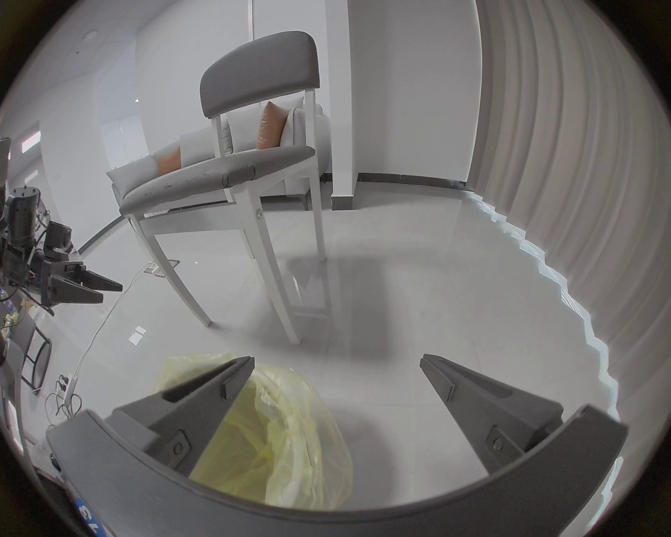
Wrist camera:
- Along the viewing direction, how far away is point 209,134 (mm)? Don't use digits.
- one thousand two hundred thirty-six millimetres
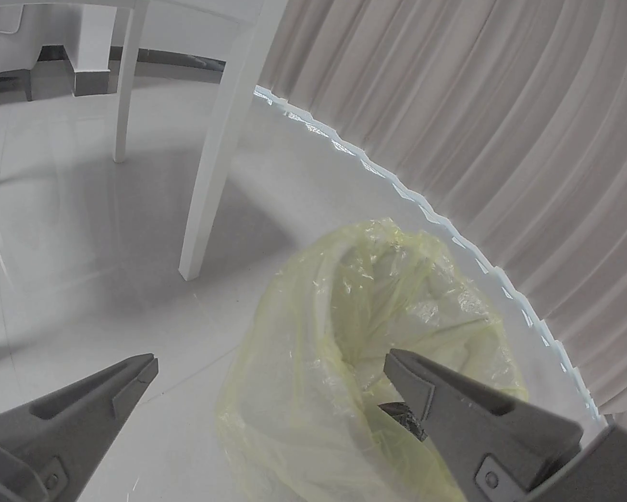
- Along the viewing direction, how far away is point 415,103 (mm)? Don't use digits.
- one thousand one hundred one millimetres
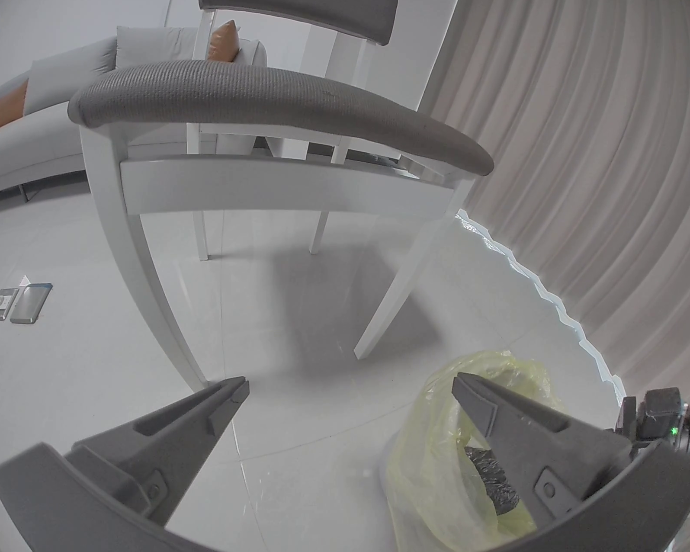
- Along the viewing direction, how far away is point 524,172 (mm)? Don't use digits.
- one thousand forty-five millimetres
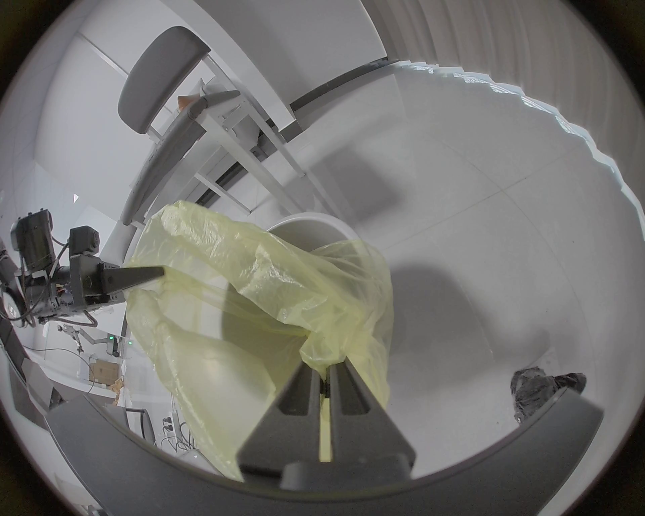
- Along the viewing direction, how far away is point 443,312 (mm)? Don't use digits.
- two hundred eighty-nine millimetres
